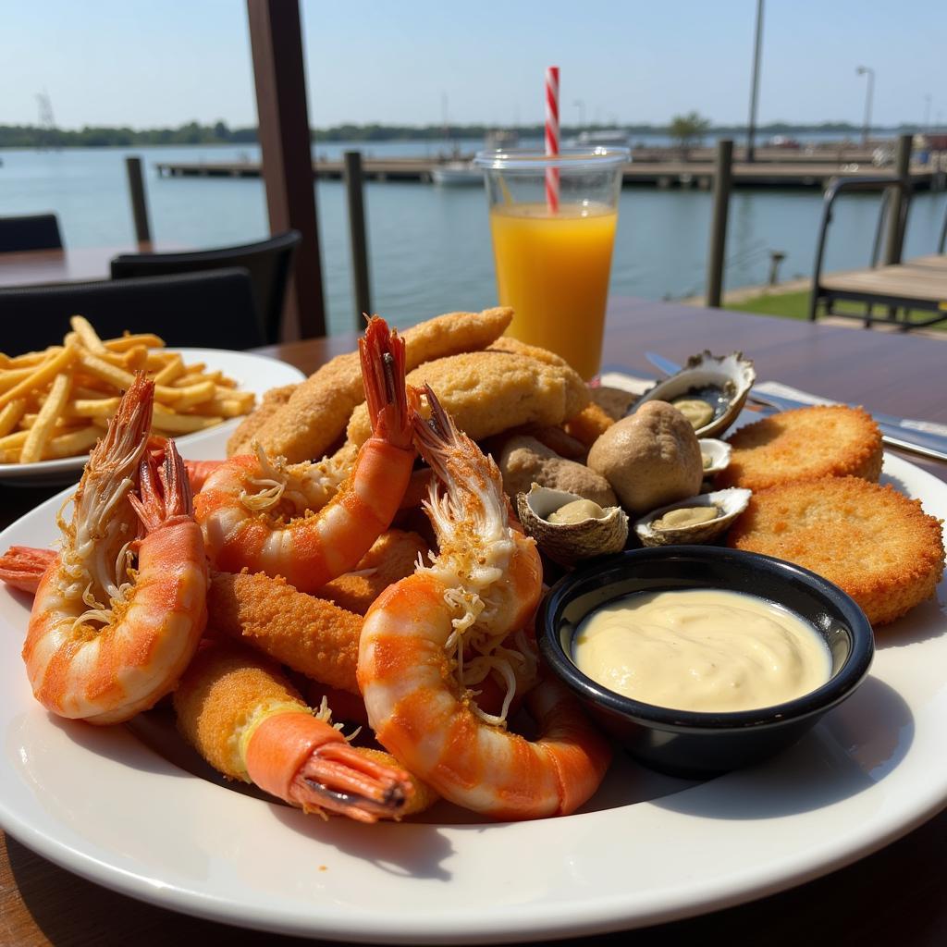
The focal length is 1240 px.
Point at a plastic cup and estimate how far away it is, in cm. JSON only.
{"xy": [555, 246], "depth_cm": 58.9}
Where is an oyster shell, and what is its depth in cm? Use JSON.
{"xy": [708, 389], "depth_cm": 51.6}
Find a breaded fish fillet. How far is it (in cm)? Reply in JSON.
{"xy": [347, 389], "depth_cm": 44.9}
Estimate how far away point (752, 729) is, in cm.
32.2
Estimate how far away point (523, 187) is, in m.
0.592
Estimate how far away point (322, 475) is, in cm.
41.0
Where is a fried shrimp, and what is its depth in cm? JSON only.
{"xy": [461, 649], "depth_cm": 34.4}
